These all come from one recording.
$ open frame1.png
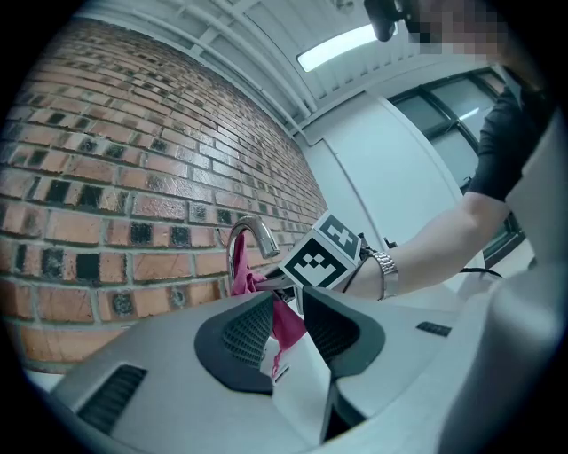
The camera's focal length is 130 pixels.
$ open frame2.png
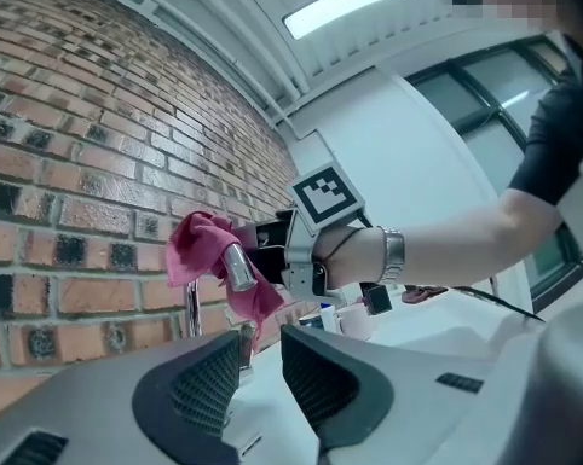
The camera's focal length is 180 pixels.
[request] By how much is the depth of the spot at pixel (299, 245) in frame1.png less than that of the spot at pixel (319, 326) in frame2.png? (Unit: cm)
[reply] 36 centimeters
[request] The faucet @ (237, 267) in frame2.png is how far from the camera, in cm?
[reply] approximately 16 centimeters
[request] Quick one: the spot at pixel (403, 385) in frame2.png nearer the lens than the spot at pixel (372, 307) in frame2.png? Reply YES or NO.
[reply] YES
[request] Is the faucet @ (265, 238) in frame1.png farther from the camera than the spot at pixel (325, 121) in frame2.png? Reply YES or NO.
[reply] NO
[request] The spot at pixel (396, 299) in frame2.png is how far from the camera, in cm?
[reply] approximately 98 centimeters
